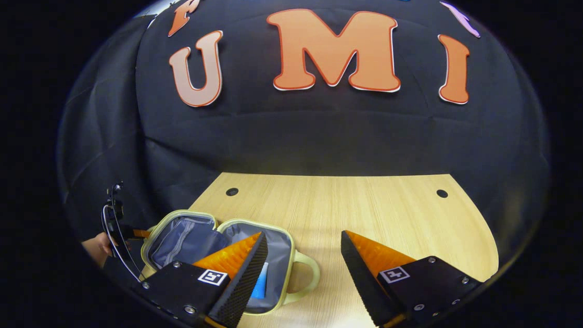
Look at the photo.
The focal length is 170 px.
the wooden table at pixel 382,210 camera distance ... 18 inches.
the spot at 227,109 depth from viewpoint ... 20 inches.
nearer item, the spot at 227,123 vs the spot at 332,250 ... The spot at 332,250.
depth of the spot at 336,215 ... 19 inches.
